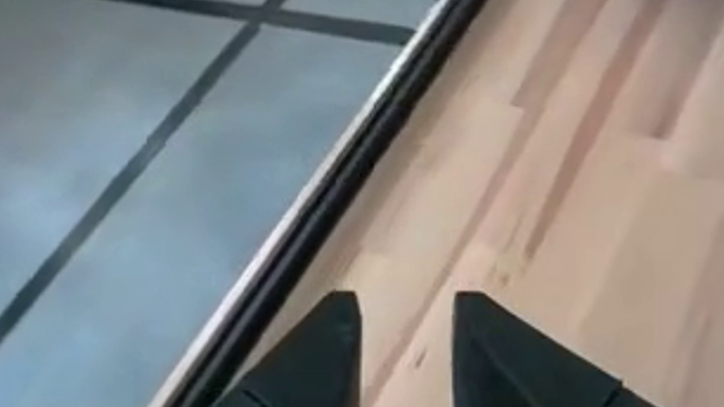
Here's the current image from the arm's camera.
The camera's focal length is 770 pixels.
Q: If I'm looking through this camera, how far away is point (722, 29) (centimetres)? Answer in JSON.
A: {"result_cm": 54.4}
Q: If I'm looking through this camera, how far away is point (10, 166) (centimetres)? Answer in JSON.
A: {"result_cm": 233.9}
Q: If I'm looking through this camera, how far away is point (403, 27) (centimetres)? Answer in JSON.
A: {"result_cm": 214.7}
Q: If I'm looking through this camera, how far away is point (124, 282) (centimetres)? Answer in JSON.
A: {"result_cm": 185.8}
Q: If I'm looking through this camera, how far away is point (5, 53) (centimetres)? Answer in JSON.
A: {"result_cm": 281.2}
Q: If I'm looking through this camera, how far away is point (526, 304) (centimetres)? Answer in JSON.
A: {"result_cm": 45.8}
